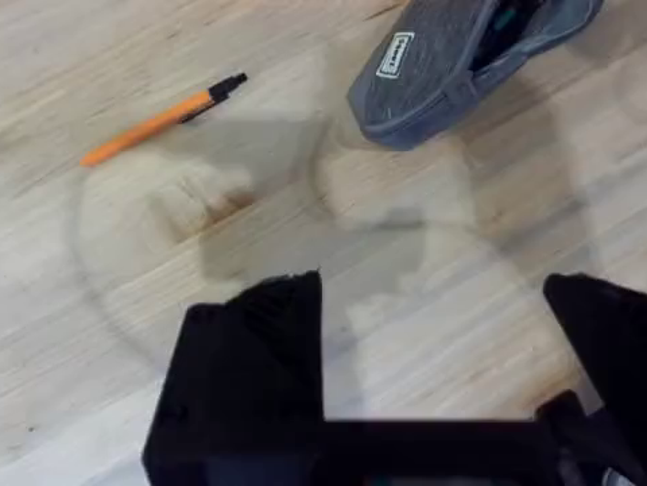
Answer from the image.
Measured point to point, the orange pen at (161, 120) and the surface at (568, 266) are 40 cm apart.
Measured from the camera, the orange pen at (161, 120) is 39 cm away.
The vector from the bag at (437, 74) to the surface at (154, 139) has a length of 23 cm.
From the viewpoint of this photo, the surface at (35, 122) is 38 cm away.
